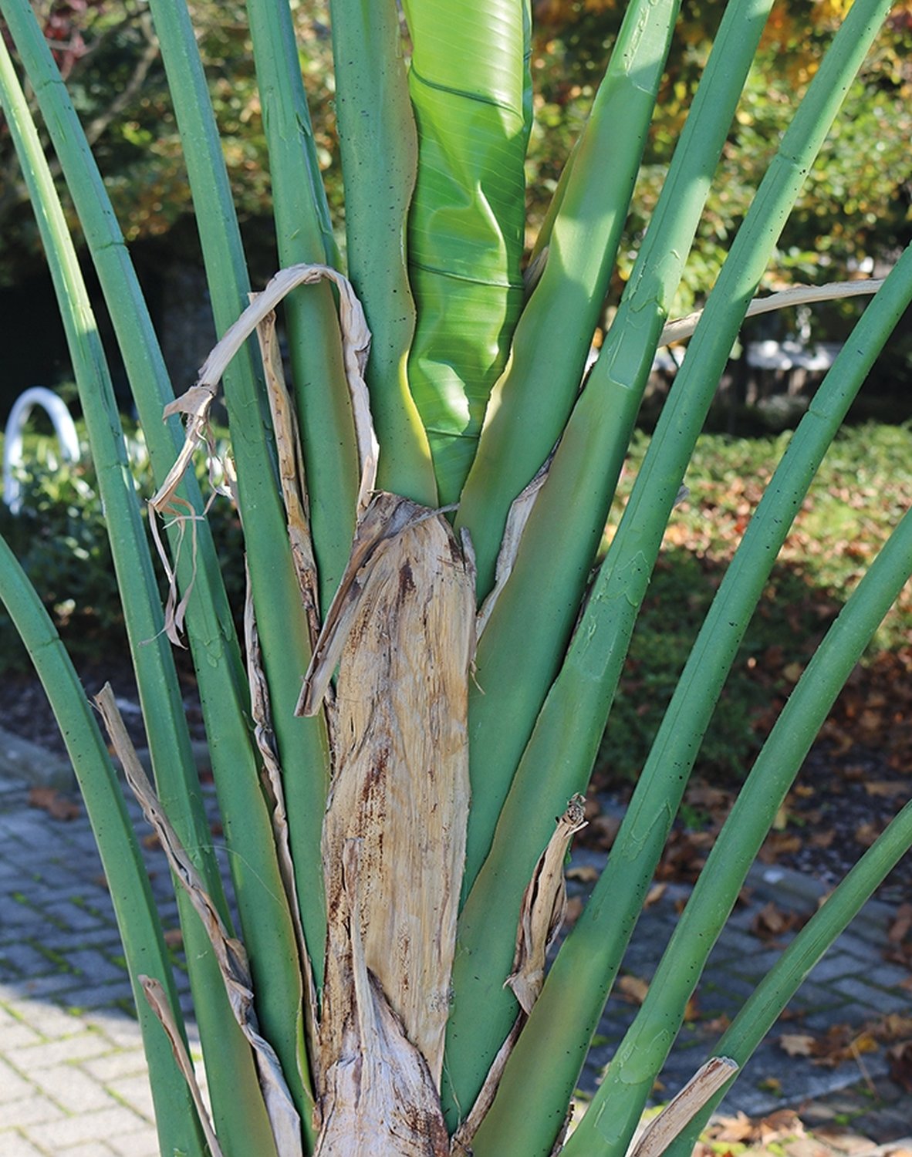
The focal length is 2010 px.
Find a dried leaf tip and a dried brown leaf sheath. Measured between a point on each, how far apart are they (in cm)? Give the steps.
Dried leaf tip: at (544, 909), depth ~ 143.8 cm
Dried brown leaf sheath: at (395, 809), depth ~ 143.8 cm
Offset in the image plane ~ 12.8 cm
Depth offset = 143.8 - 143.8 = 0.0 cm
Total distance = sqrt(offset in the image plane**2 + depth offset**2) = sqrt(12.8**2 + 0.0**2) = 12.8 cm
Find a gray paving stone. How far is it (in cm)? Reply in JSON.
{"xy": [83, 1128], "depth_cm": 356.6}
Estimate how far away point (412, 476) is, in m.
1.467
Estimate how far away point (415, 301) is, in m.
1.489
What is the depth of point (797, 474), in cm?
142.5
